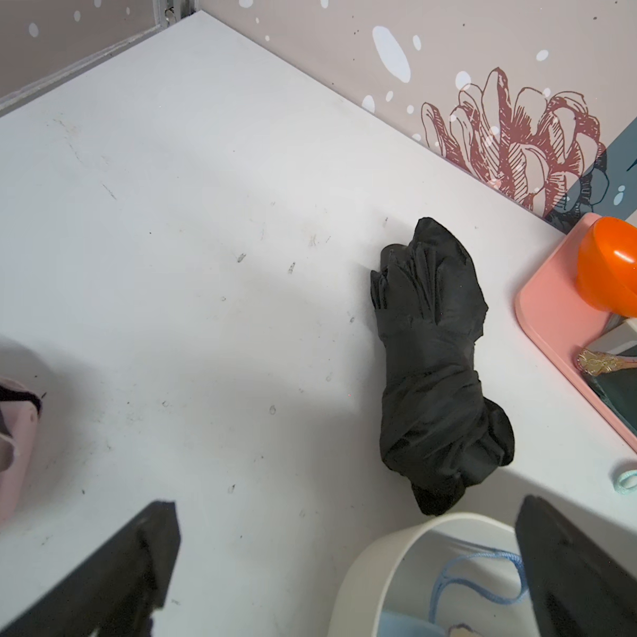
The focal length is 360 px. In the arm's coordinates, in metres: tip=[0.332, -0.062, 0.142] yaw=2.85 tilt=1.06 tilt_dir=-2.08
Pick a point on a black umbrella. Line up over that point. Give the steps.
Black umbrella: at (445, 430)
Where the gripper would land: (266, 531)
Gap right in the picture ≈ 0.087 m
Gap up in the picture ≈ 0.046 m
Picture right, in the arm's axes = (cos(yaw), sin(yaw)) = (cos(2.85), sin(2.85)) = (-0.958, 0.287)
Picture up, in the arm's axes = (-sin(yaw), cos(yaw)) = (-0.287, -0.958)
Move = gap right × picture right + gap up × picture up = 0.087 × (-0.958, 0.287) + 0.046 × (-0.287, -0.958) = (-0.097, -0.019) m
Goal = tip + move = (0.332, -0.062) + (-0.097, -0.019) = (0.235, -0.081) m
Distance to move = √((-0.097)² + (-0.019)²) = 0.099 m
Already lined up (within 0.02 m)? 0.099 ≥ 0.02, so no
